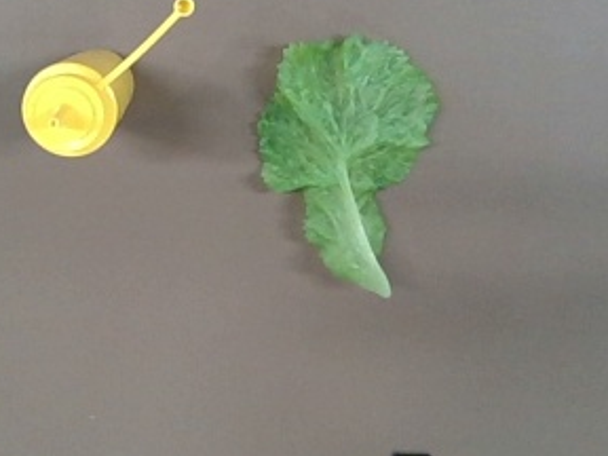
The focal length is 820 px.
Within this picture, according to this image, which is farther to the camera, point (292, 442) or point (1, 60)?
point (292, 442)

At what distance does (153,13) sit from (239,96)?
0.079 meters

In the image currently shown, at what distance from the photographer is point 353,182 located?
0.547 metres

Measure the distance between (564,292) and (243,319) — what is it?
229 mm

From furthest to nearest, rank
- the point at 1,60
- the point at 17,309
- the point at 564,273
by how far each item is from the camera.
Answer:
the point at 564,273 > the point at 17,309 > the point at 1,60

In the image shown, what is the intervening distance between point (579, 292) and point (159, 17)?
1.158 ft

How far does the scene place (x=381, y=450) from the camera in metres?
0.627

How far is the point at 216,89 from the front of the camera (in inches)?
21.26

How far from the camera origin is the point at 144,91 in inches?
21.03

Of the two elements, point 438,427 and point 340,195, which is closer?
point 340,195

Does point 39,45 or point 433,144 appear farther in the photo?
point 433,144

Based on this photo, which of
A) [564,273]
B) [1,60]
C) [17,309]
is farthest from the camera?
[564,273]

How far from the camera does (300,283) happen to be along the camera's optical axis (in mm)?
584

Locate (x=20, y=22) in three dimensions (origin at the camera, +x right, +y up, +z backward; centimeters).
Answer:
(-18.6, 13.5, -51.1)

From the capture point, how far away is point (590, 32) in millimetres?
559

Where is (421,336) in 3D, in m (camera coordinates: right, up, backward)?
(0.082, -0.077, -0.606)

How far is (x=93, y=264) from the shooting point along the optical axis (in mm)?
562

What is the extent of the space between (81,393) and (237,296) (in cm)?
13.5

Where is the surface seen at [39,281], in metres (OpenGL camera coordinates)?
(-0.187, -0.038, -0.561)

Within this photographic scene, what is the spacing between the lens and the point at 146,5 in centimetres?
51.9

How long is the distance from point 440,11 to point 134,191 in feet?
0.778

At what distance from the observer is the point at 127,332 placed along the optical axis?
1.900 ft

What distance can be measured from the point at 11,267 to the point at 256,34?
23.3cm
